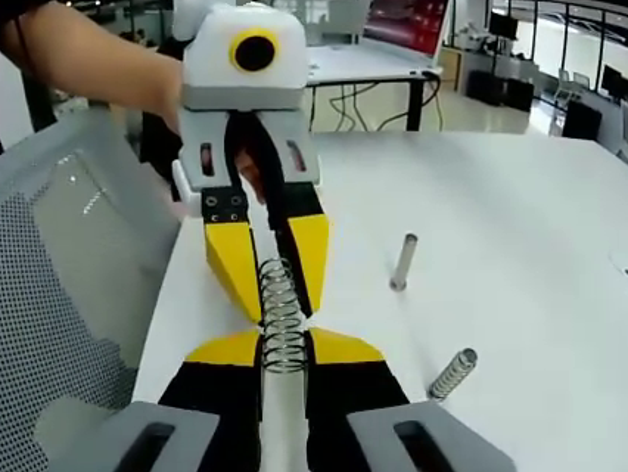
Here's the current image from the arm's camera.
is the small silver coil spring at pixel (282, 323) thinner than 4 centimetres across
=> Yes.
Depth to the metal pin at pixel (400, 279), please. A rough figure will do. Spell it out.
=> Twenty-six centimetres.
Checking: how far is the small silver coil spring at pixel (282, 323) from my camera right now? A rough figure will do. Spell it out.
=> Thirteen centimetres.
